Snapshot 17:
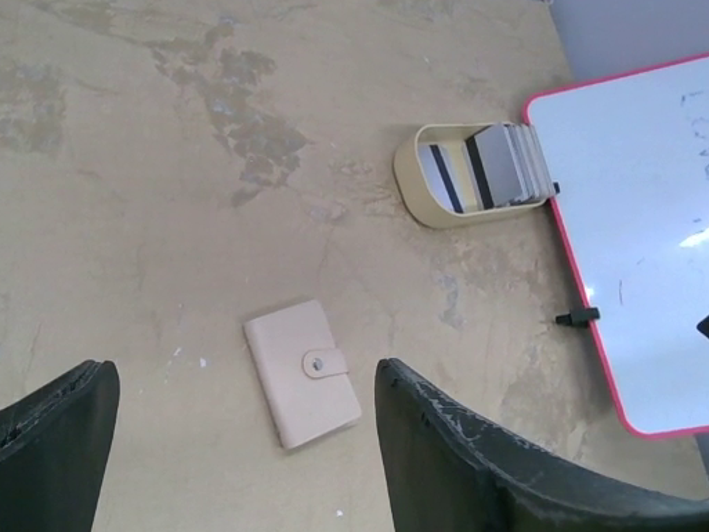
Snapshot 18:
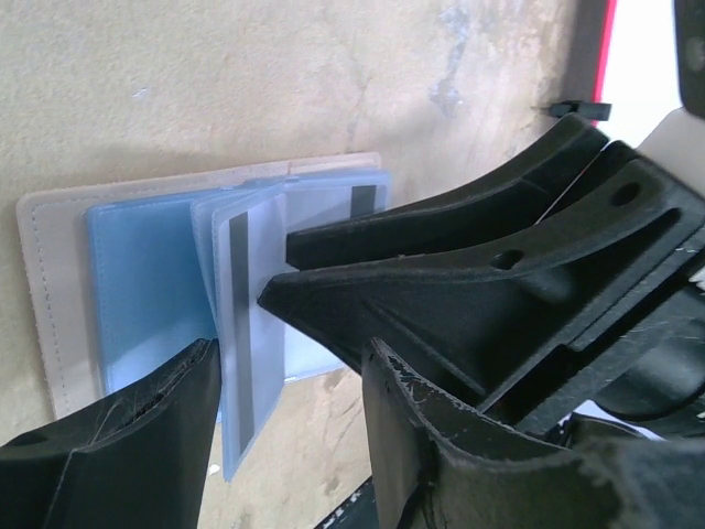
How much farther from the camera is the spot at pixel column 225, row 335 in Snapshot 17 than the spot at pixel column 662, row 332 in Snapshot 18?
0.330 m
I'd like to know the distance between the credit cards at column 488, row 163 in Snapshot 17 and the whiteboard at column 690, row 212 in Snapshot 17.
0.232 m
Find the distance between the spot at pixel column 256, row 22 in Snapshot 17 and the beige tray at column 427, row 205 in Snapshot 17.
0.251 m
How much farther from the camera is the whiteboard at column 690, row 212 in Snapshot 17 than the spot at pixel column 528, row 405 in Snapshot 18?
0.551 m
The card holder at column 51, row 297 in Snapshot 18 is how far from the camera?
0.133 m
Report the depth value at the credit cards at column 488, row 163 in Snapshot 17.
0.677 m
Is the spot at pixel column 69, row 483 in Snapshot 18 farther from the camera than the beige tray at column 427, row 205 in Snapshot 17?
nope
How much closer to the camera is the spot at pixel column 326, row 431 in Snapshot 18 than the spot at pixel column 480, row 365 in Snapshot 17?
0.345 m
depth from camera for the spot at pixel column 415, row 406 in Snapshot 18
0.090 m
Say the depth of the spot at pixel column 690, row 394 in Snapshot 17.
0.650 m
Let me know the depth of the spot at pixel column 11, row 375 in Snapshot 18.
0.129 m
